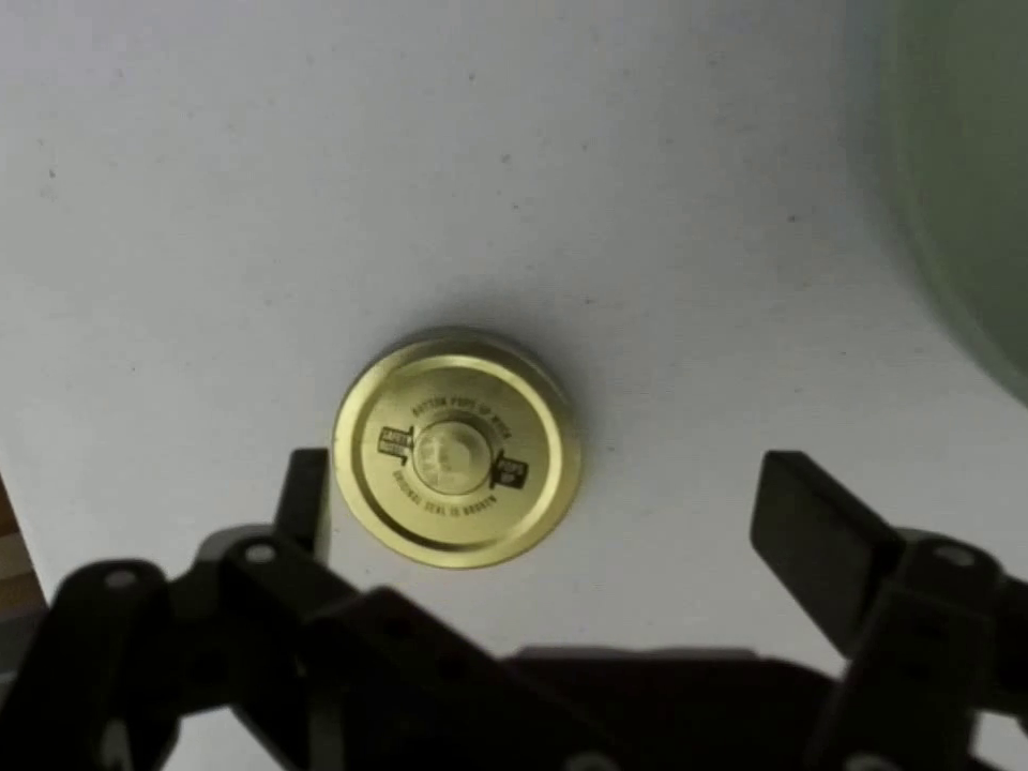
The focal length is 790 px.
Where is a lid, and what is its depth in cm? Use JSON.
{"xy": [456, 531], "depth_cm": 20.8}
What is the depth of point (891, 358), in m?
0.190
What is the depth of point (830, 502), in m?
0.134
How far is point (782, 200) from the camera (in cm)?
18.4
